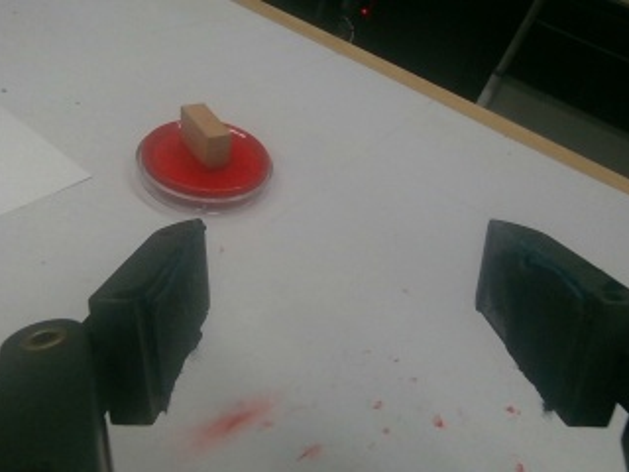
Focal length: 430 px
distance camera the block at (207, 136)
The block at (207, 136) sits about 0.230 metres away.
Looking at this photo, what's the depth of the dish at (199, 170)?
About 0.244 metres.
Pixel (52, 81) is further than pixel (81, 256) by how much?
0.099 metres.
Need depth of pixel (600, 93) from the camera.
1.413 metres.
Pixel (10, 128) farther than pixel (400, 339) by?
Approximately 0.041 metres.
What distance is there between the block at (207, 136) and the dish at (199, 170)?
It's about 0.023 metres.
